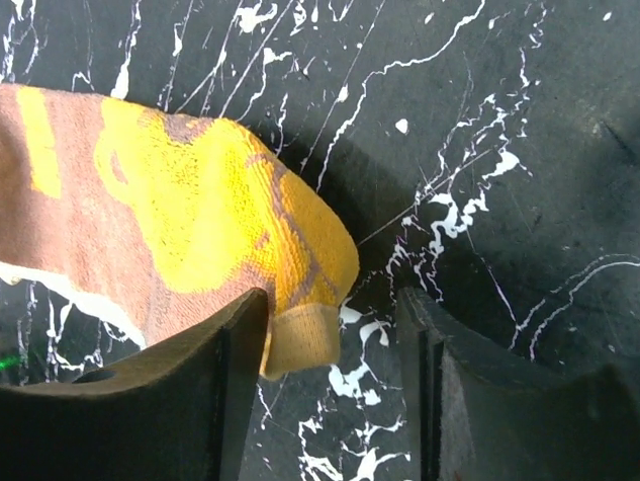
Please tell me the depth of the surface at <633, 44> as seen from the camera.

10.4 cm

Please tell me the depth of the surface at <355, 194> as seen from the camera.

16.2 cm

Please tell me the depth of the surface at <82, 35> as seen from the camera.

25.5 cm

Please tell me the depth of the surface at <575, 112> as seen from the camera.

11.4 cm

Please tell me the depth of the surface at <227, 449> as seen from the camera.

9.8 cm

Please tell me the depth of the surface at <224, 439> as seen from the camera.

9.5 cm

